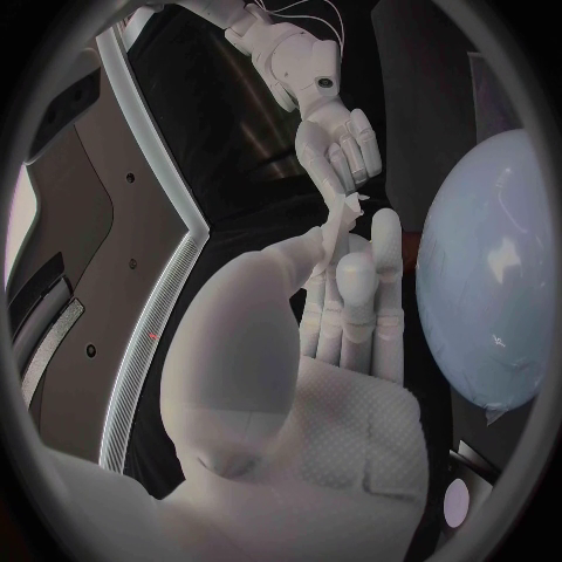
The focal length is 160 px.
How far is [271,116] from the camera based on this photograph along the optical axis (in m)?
0.83

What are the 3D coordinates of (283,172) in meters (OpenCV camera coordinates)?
(0.010, -0.665, 1.093)

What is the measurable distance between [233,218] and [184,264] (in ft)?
1.98

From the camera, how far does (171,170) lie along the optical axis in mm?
1116

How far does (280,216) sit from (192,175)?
2.990 ft

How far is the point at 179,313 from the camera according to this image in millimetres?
1151

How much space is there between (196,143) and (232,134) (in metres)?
0.36

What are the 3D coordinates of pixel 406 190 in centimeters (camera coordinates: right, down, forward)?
(39.3, -23.3, 38.0)

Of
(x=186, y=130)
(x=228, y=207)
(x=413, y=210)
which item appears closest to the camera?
(x=413, y=210)

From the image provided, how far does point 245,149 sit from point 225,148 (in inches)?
6.70

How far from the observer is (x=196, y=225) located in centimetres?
144.3

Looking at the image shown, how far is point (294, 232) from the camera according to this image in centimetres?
107.5

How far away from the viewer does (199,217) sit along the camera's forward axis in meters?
1.47

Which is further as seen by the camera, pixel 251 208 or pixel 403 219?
pixel 251 208

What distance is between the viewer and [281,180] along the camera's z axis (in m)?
1.14

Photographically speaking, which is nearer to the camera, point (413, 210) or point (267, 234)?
point (413, 210)

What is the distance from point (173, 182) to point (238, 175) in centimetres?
64.6

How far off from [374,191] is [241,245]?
107.1 cm

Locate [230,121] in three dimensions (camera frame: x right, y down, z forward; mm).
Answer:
(-375, -922, 875)

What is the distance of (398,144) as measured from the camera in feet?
1.17

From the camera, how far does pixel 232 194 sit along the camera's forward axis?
1.30 metres

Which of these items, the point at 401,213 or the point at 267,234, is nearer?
the point at 401,213

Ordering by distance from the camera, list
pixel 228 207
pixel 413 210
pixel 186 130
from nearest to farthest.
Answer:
pixel 413 210
pixel 186 130
pixel 228 207
